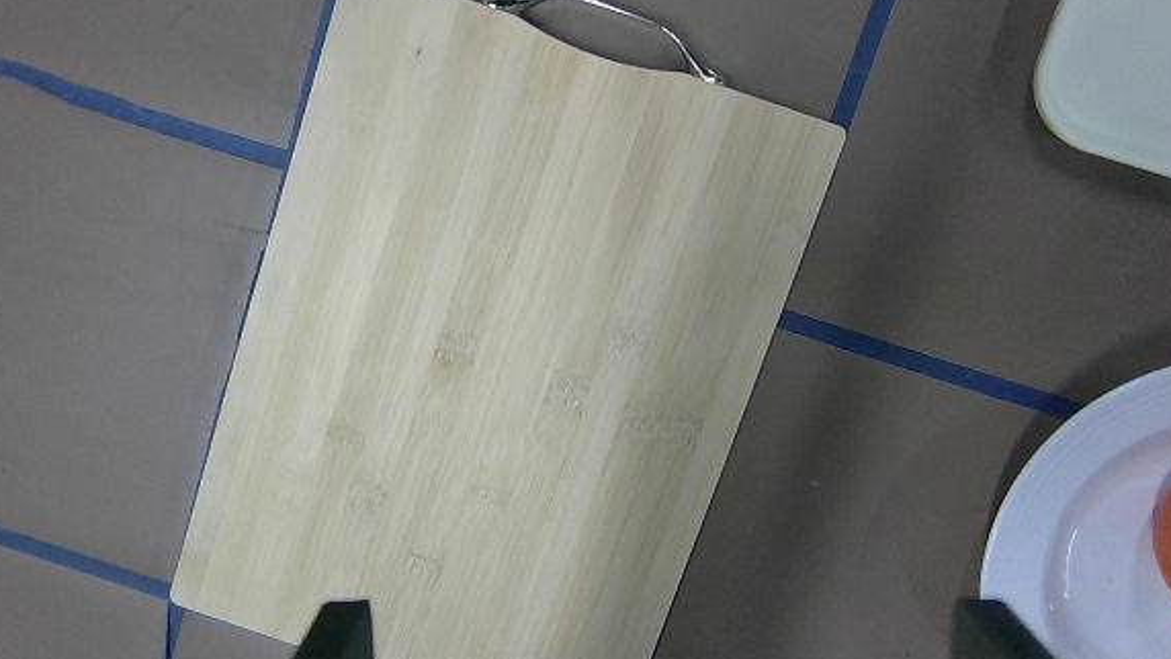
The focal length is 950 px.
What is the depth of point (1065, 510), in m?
0.448
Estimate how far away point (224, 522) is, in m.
0.480
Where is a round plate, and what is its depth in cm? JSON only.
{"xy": [1069, 555], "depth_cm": 46.0}
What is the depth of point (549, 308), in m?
0.458
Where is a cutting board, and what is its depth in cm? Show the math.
Position in the image: (537, 248)
Opposite edges: (259, 281), (731, 439)
Apparent size = sqrt((731 - 259)^2 + (439 - 281)^2) = 498 px
Real size ≈ 24.3 cm
Distance = focal length * real size / apparent size = 950 * 24.3 / 498 = 46.4 cm
